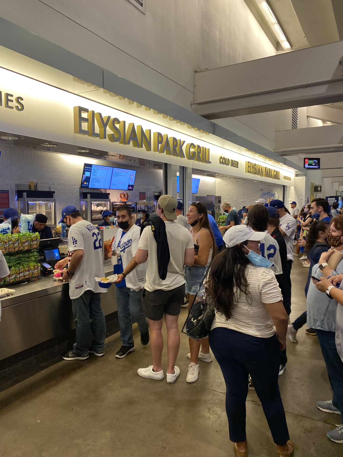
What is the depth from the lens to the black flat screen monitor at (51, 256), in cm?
381.6
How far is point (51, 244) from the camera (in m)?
3.859
